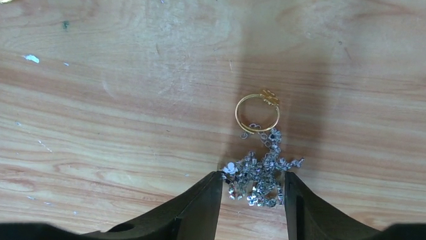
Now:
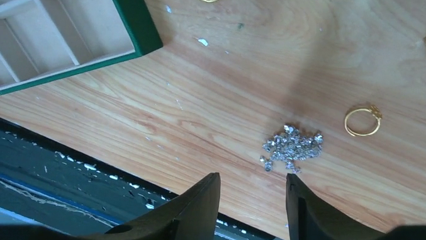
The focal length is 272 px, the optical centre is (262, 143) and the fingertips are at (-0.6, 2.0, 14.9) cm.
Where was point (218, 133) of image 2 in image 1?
[105, 169]
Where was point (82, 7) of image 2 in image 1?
out of view
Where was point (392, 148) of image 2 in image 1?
[317, 132]
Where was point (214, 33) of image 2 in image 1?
[39, 43]
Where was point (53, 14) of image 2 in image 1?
out of view
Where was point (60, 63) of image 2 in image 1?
out of view
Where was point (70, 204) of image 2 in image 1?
out of view
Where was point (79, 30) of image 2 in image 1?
out of view
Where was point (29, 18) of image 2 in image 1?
out of view
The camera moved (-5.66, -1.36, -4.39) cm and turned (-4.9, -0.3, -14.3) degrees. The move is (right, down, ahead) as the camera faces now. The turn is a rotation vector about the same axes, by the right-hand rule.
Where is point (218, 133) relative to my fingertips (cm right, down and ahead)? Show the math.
In image 1: (105, 169)
Lens distortion: small
With the camera's turn undone = (105, 169) rotated by (4.9, 0.3, 14.3) degrees = (108, 107)
Disparity in x = 108 - 218 = -110 px
Pixels from centre = 108 - 262 = -154 px
Depth = (focal length * move right - pixels from centre * move ahead) / disparity = (272 * (-5.66) - (-154) * (-4.39)) / (-110) = (-1539.52 - 676.06) / (-110) = -2215.58 / (-110) = 20.1 cm
Right of the camera = (x - centre x) * depth / focal length = (218 - 262) * 20.1 / 272 = -3.3 cm
Down from the camera = (y - centre y) * depth / focal length = (133 - 143) * 20.1 / 272 = -0.7 cm
Offset = (right, down, depth) - fingertips = (-3.3, -0.7, 20.1) - (-0.6, 2.0, 14.9) = (-2.7, -2.7, 5.2) cm
Between the fingers? no
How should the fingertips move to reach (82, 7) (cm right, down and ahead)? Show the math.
In image 1: out of view, so can't triangulate
Depth ≈ 15.9 cm
Right of the camera ≈ -10.7 cm
Down from the camera ≈ -8.1 cm
Offset = (right, down, depth) - fingertips = (-10.7, -8.1, 15.9) - (-0.6, 2.0, 14.9) = (-10.1, -10.1, 1.0) cm
Between the fingers? no
